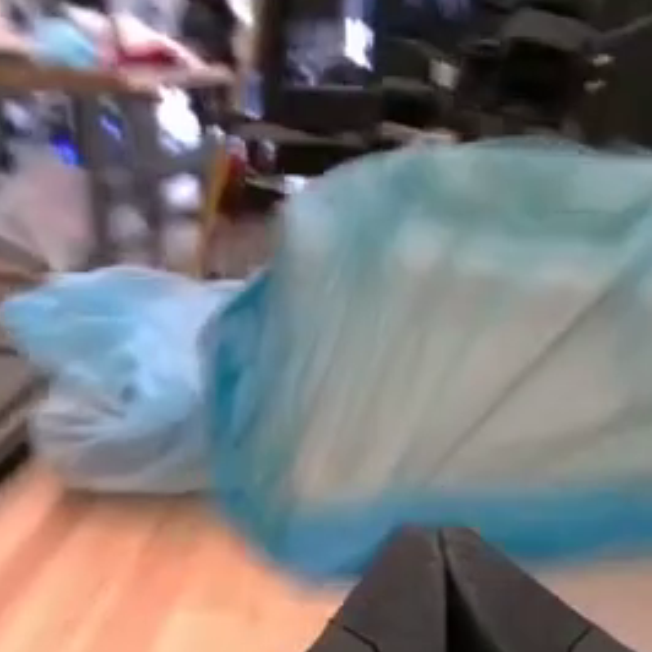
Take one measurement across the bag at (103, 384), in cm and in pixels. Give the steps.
Real size ≈ 17.9 cm
Edges: (88, 489), (121, 268)
Apparent size = √((121 - 88)² + (489 - 268)²) = 223 px
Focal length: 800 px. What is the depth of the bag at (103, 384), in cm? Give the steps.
Distance = focal length × real size / apparent size = 800 × 17.9 / 223 = 64.2 cm
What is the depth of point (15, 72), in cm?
233.8
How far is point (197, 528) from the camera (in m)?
0.580
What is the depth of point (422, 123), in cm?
52.5
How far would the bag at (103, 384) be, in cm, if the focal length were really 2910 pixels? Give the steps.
Distance = focal length × real size / apparent size = 2910 × 17.9 / 223 = 233.6 cm
